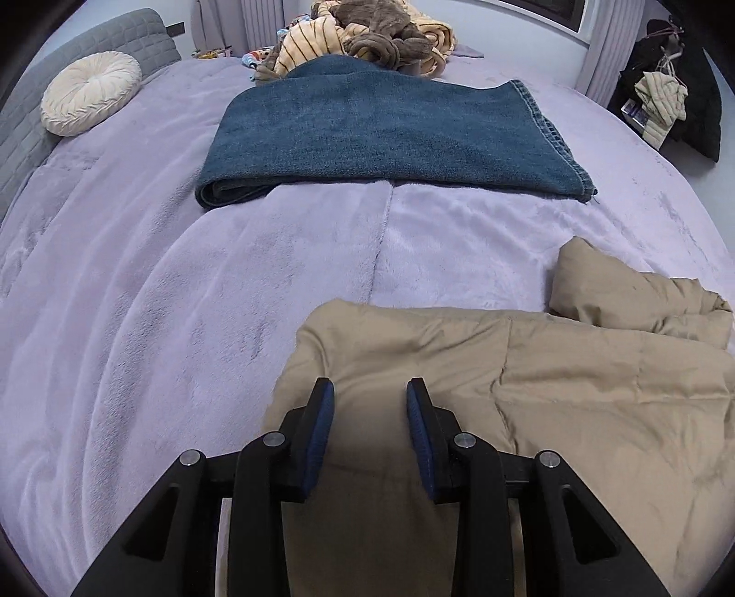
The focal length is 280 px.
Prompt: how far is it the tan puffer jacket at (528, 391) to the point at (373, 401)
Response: 7.5 cm

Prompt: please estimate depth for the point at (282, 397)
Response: 11.8 cm

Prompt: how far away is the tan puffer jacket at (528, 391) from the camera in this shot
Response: 11.9 cm

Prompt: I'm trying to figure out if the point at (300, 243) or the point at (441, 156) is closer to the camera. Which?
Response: the point at (300, 243)

